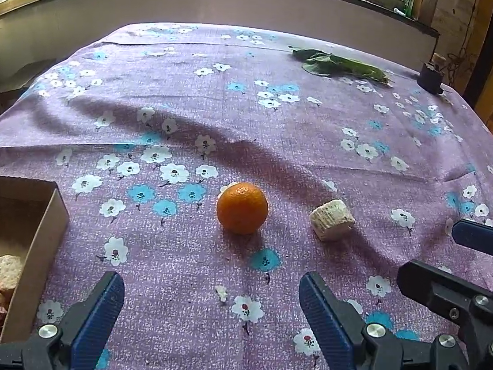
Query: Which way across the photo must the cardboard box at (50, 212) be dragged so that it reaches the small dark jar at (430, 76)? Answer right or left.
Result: right
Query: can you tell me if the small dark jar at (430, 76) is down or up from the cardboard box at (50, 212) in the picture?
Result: up
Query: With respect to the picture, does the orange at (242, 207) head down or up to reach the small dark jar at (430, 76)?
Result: up
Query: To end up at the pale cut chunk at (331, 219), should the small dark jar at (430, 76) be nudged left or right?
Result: left
